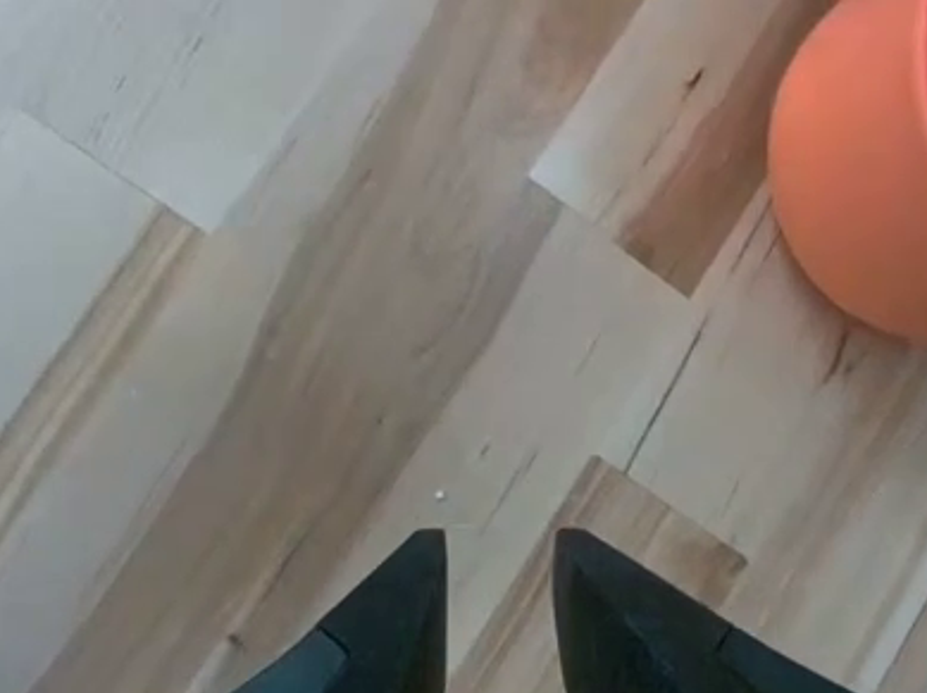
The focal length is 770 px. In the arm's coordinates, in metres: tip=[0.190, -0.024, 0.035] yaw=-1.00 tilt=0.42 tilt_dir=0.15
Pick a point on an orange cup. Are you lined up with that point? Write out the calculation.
Orange cup: at (897, 246)
Going straight down, the gripper lands at: (447, 533)
Error right in the picture ≈ 0.072 m
Error up in the picture ≈ 0.053 m
Picture right, in the arm's axes = (cos(yaw), sin(yaw)) = (cos(-1.00), sin(-1.00)) = (0.540, -0.841)
Picture up, in the arm's axes = (-sin(yaw), cos(yaw)) = (0.841, 0.540)
Move = error right × picture right + error up × picture up = 0.072 × (0.540, -0.841) + 0.053 × (0.841, 0.540) = (0.083, -0.032) m
New position = tip + move = (0.190, -0.024) + (0.083, -0.032) = (0.273, -0.056) m
Distance to move = √(0.083² + (-0.032)²) = 0.089 m
Lined up (within 0.02 m)? 0.089 ≥ 0.02, so no
